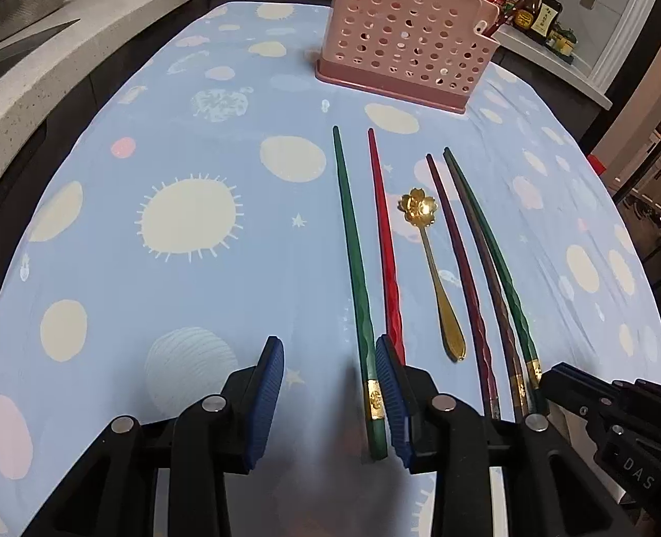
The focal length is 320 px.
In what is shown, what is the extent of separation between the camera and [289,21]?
0.379 metres

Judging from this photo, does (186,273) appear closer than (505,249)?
Yes

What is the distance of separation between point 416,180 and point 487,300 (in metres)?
0.106

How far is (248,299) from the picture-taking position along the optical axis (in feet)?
0.521

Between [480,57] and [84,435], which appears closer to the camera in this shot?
[84,435]

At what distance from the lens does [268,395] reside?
97 mm

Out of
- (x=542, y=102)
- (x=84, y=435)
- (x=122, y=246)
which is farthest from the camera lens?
(x=542, y=102)

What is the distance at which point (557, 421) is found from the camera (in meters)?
0.151

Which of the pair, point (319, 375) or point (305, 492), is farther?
point (319, 375)

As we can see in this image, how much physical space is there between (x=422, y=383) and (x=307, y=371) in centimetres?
7.0

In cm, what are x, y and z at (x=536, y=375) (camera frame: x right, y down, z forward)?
(13.3, 7.0, 16.5)

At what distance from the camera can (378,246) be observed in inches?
7.58

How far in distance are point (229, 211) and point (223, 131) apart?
0.081 metres

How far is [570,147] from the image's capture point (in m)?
0.387

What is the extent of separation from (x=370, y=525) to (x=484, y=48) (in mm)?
407

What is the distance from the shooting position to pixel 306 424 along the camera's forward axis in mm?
133

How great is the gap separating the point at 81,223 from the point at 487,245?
0.930ft

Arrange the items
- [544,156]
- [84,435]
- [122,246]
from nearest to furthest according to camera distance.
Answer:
[84,435]
[122,246]
[544,156]

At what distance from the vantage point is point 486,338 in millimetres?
174

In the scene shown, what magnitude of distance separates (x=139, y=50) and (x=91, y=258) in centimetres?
36.3

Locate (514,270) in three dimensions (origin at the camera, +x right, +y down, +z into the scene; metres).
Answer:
(0.137, 0.002, 0.208)

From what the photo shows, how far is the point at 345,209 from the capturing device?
201 millimetres

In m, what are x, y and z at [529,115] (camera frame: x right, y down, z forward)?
(0.327, -0.247, 0.399)
